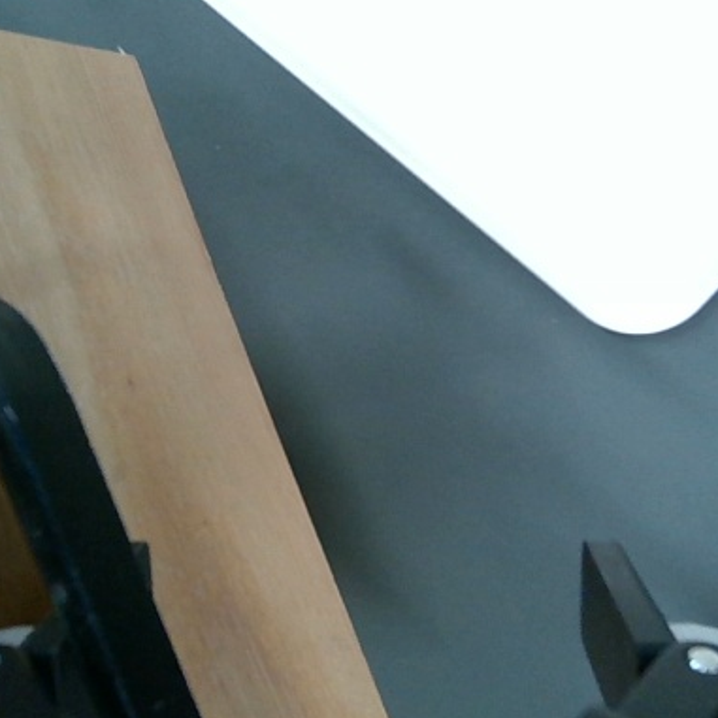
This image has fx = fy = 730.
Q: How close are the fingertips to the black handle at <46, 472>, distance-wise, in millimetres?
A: 71
